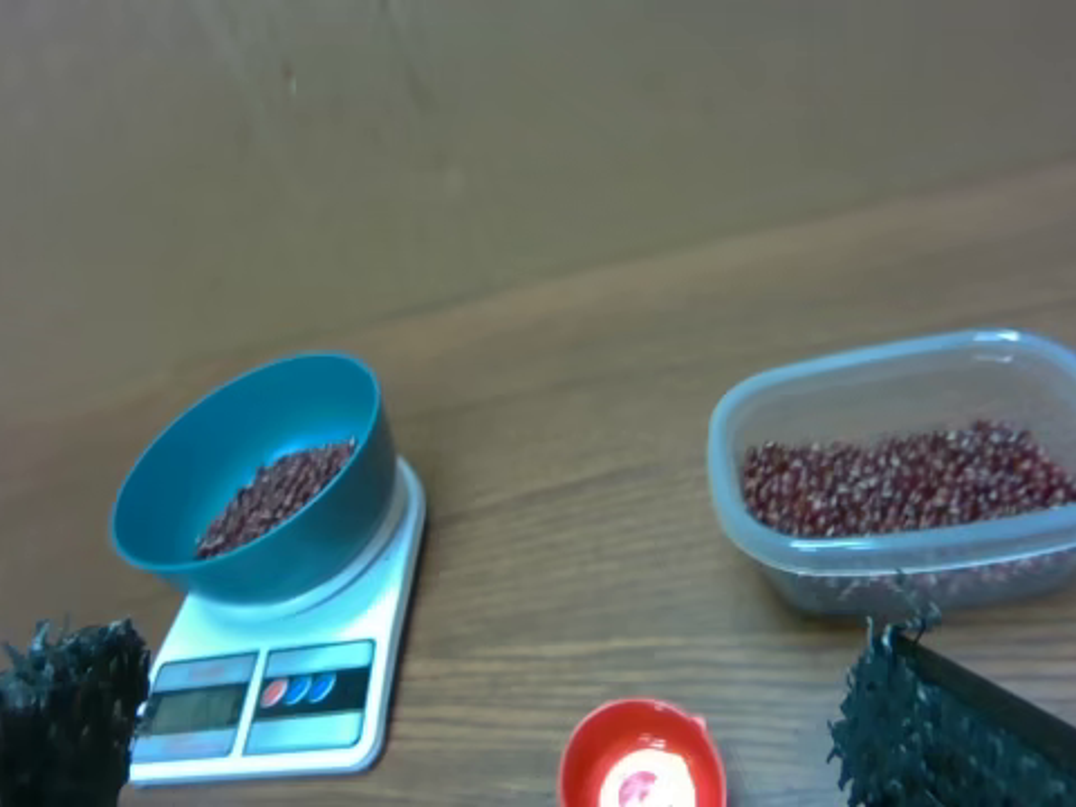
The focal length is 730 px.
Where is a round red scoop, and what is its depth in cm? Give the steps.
Position in the image: (637, 761)
Opposite edges: (563, 753), (718, 753)
Size in the image = 718 - 563 = 155 px
True size ≈ 6.0 cm
Depth = focal length · true size / size in the image = 730 · 6.0 / 155 = 28.3 cm
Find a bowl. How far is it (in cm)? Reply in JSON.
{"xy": [303, 404], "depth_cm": 48.7}
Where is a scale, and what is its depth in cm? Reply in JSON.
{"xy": [274, 673], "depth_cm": 39.0}
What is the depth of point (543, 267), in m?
0.66
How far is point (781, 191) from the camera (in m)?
0.58
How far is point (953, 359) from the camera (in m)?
0.34
